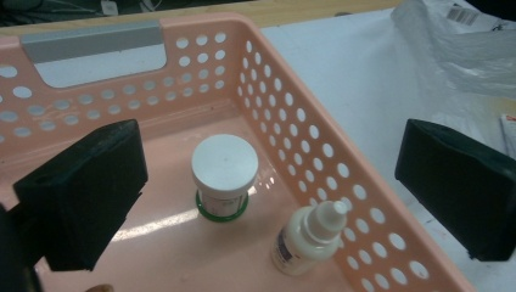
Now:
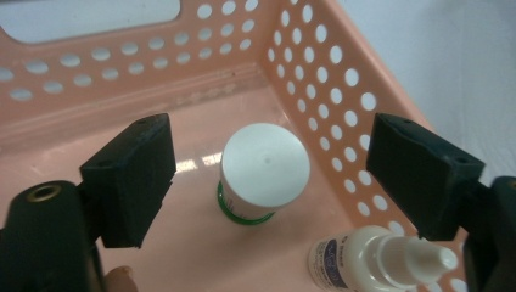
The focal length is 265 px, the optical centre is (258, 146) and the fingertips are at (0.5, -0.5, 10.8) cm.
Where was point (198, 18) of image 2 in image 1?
[180, 66]
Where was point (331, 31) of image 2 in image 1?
[272, 67]
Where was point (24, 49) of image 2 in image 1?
[55, 92]
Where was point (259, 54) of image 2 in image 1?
[232, 91]
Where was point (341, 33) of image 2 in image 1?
[278, 68]
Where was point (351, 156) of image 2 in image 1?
[298, 160]
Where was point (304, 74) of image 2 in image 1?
[262, 102]
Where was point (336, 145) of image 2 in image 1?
[289, 153]
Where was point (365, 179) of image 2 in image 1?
[310, 177]
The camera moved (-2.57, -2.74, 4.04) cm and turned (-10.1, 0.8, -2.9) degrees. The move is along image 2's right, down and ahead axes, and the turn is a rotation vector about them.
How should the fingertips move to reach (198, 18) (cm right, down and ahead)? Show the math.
Same point in image 1: (180, 66)
Lens distortion: small
With the camera's turn undone = (180, 66) rotated by (10.1, -0.8, 2.9) degrees = (176, 7)
Parallax in x = 176 − 198 = -22 px
Pixels from centre = 176 − 258 = -82 px
Depth = (focal length × move right − pixels from centre × move ahead) ÷ parallax = (265 × (-2.57) − (-82) × 4.04) ÷ (-22) = (-681.05 − (-331.28)) ÷ (-22) = -349.77 ÷ (-22) = 15.9 cm
Right of the camera = (x − centre x) × depth ÷ focal length = (198 − 258) × 15.9 ÷ 265 = -3.6 cm
Down from the camera = (y − centre y) × depth ÷ focal length = (18 − 146) × 15.9 ÷ 265 = -7.7 cm
Offset = (right, down, depth) − fingertips = (-3.6, -7.7, 15.9) − (0.5, -0.5, 10.8) = (-4.1, -7.2, 5.1) cm
Is that point where the fingertips would close? no
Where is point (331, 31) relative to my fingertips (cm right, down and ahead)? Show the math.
Same point in image 1: (272, 67)
Lens distortion: small
With the camera's turn undone = (272, 67) rotated by (10.1, -0.8, 2.9) degrees = (275, 14)
Parallax in x = 275 − 331 = -56 px
Pixels from centre = 275 − 258 = 17 px
Depth = (focal length × move right − pixels from centre × move ahead) ÷ parallax = (265 × (-2.57) − 17 × 4.04) ÷ (-56) = (-681.05 − 68.68) ÷ (-56) = -749.73 ÷ (-56) = 13.4 cm
Right of the camera = (x − centre x) × depth ÷ focal length = (331 − 258) × 13.4 ÷ 265 = 3.7 cm
Down from the camera = (y − centre y) × depth ÷ focal length = (31 − 146) × 13.4 ÷ 265 = -5.8 cm
Offset = (right, down, depth) − fingertips = (3.7, -5.8, 13.4) − (0.5, -0.5, 10.8) = (3.2, -5.3, 2.6) cm
Is that point where the fingertips would close? no
